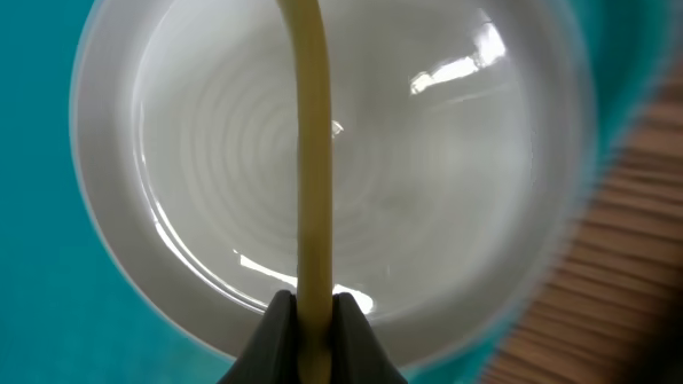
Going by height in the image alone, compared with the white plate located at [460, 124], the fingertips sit lower.
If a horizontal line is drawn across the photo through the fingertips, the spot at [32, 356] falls below it.
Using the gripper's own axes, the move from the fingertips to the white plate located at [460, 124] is 0.06 m right, 0.03 m up and 0.06 m forward.
